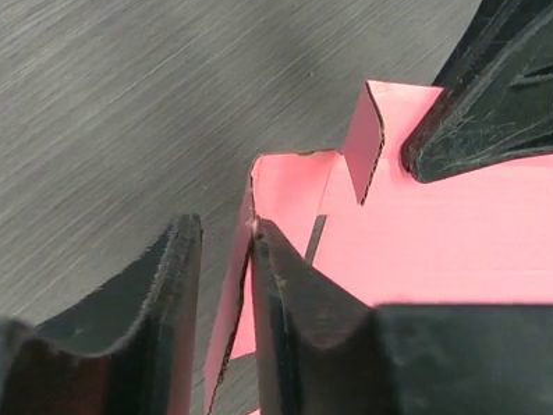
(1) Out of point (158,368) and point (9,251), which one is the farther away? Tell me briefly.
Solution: Point (9,251).
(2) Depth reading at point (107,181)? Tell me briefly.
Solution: Around 33.4 cm.
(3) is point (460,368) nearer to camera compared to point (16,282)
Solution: yes
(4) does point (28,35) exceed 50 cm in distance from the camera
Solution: no
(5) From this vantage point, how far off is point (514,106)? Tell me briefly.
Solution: Somewhere near 15.1 cm.
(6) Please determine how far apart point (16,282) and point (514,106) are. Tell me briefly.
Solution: 28.6 cm
